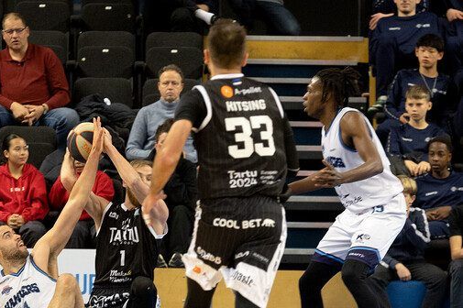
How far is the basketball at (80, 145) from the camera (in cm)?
1163.8
